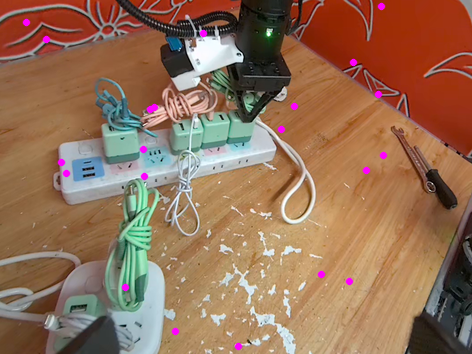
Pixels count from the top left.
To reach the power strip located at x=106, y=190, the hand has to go left.
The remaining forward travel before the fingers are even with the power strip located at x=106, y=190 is 10.8 in.
